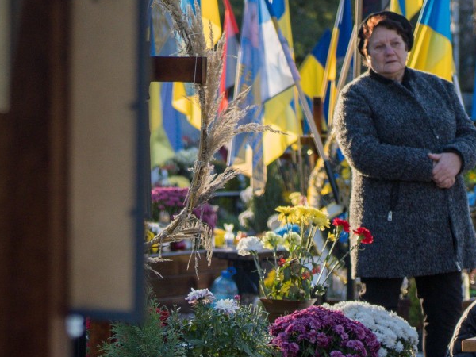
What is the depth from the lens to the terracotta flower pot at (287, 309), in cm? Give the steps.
Opposite edges: (259, 299), (316, 300)
Actual size across the line of sight: about 26.7 cm
Apparent size = sqrt((316 - 259)^2 + (300 - 299)^2) = 57 px
Focal length: about 1270 px
Depth = focal length * actual size / apparent size = 1270 * 26.7 / 57 = 594.9 cm
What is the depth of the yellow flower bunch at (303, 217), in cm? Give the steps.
Opposite edges: (278, 215), (329, 219)
Actual size across the line of sight: about 24.6 cm
Apparent size = sqrt((329 - 278)^2 + (219 - 215)^2) = 51 px
Depth = focal length * actual size / apparent size = 1270 * 24.6 / 51 = 612.6 cm
